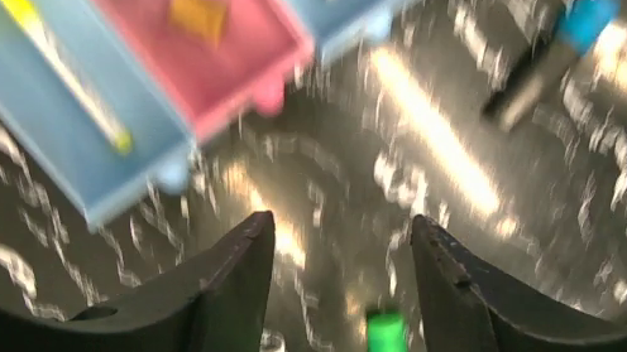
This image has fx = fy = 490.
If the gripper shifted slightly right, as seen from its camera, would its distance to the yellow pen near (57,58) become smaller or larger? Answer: larger
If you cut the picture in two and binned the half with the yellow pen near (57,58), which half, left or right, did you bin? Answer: left
